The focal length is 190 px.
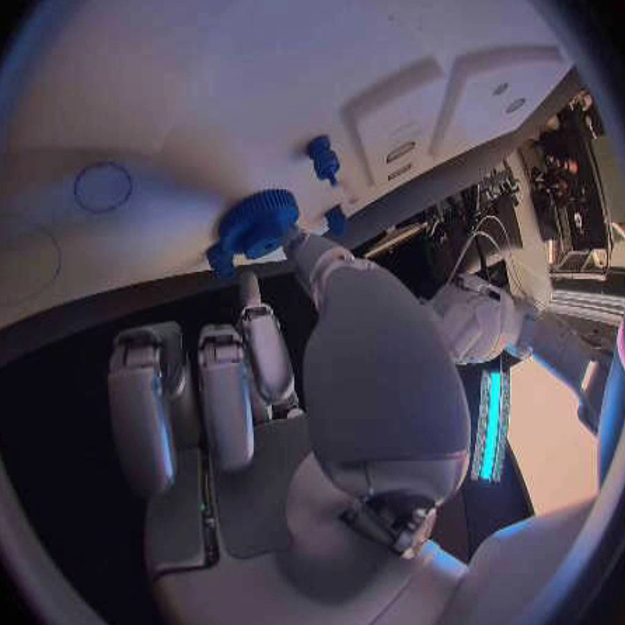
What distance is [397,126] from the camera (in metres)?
0.084

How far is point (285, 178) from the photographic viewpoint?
10.7 cm

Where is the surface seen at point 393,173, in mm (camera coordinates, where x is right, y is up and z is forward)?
(75, 102, 148)

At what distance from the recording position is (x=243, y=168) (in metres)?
0.080

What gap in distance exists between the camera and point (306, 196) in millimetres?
143

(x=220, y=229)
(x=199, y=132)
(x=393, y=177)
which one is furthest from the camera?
(x=393, y=177)

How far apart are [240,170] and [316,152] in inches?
1.60

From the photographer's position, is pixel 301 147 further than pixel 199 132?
Yes

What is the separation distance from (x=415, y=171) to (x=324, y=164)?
149mm

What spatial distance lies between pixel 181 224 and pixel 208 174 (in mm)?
36

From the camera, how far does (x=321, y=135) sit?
0.083 meters

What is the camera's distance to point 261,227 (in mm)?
122

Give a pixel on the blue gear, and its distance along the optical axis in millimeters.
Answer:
(259, 223), 119 millimeters

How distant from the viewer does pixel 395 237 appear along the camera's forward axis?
1396 millimetres

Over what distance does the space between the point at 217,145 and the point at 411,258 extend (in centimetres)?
243.4

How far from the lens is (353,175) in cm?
14.1

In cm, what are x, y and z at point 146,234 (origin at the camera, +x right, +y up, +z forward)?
(-9.0, 3.4, 7.5)

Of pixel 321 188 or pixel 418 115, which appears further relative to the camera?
pixel 321 188
